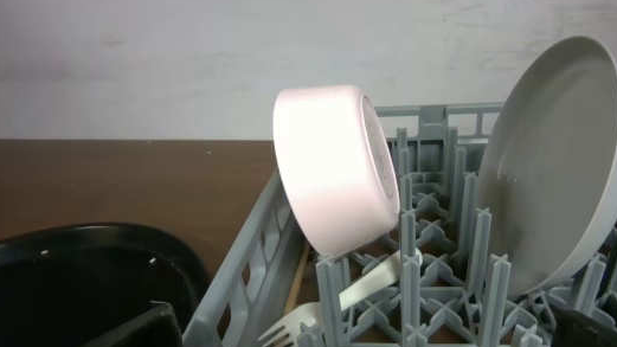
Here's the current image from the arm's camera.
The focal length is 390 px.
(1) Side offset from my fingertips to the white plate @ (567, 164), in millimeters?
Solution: Roughly 132 mm to the right for the white plate @ (567, 164).
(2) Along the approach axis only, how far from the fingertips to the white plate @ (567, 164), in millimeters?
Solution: Estimated 159 mm.
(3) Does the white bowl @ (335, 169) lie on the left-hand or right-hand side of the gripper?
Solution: left
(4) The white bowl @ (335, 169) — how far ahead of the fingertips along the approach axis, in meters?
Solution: It's 0.128 m.
